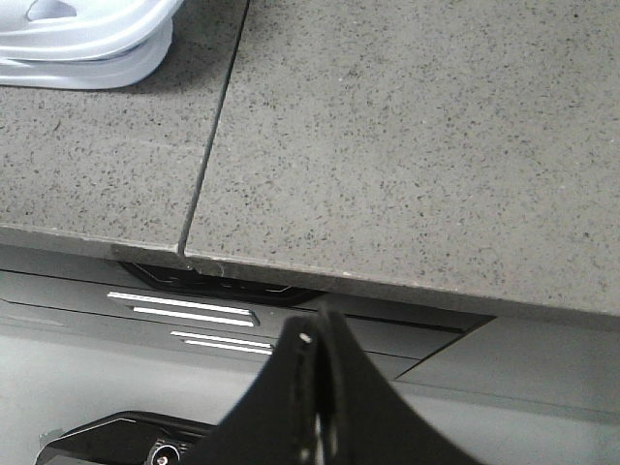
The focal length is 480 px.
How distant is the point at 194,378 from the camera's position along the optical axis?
106.1 cm

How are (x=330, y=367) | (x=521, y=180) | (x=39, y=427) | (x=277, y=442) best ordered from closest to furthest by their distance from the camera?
(x=277, y=442) → (x=330, y=367) → (x=521, y=180) → (x=39, y=427)

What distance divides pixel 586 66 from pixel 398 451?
1.133 ft

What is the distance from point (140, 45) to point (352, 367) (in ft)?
0.927

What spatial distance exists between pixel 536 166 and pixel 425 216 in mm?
78

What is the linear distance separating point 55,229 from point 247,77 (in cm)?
15.6

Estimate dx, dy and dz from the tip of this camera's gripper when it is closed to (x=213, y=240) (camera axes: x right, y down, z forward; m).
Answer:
(-0.058, -0.020, 0.165)

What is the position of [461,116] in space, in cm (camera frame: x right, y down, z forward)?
(10.1, -6.8, 31.2)

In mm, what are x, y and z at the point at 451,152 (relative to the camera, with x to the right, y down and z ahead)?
(91, -43, 302)

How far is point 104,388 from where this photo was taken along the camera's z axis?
41.67 inches

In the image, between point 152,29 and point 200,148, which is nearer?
point 152,29

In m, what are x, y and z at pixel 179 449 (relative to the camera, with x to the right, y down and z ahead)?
(-0.240, 0.430, 0.909)

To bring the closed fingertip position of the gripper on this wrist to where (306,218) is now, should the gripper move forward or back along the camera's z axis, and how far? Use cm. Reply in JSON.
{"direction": "forward", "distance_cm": 17.0}

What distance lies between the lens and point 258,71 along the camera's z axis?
330mm

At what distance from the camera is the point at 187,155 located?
30.5 cm

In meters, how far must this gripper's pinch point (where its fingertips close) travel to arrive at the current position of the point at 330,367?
0.029

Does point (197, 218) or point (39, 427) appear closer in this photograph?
point (197, 218)

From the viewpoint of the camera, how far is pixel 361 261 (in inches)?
10.82

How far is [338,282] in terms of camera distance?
28.1cm

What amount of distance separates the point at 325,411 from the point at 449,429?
1.023 metres

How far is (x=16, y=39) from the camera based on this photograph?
0.905ft

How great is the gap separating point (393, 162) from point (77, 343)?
102.6 cm

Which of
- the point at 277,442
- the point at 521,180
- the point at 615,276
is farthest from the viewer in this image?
the point at 521,180

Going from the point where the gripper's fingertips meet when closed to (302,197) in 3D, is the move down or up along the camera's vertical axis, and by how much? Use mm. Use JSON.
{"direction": "up", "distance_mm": 47}

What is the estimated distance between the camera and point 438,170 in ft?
0.975

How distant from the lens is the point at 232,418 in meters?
0.073

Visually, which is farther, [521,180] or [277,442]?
[521,180]
